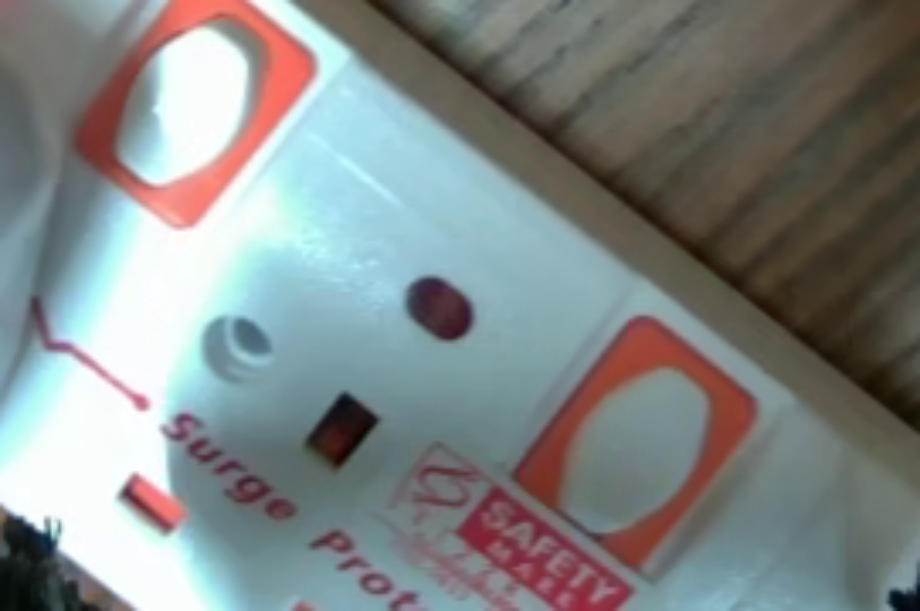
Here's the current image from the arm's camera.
**Question:** To grasp the orange-framed switch at pixel (215,76), what opening width is needed? Answer in a sentence.
**Answer:** From the image, the width of the orange-framed switch at pixel (215,76) is estimated at 0.8 inches.

**Question:** what is distance between the orange-framed switch at pixel (215,76) and the small red label at pixel (507,534)
Answer in a sentence.
**Answer:** Measured in 3D, the distance from the orange-framed switch at pixel (215,76) to the small red label at pixel (507,534) is 2.1 inches.

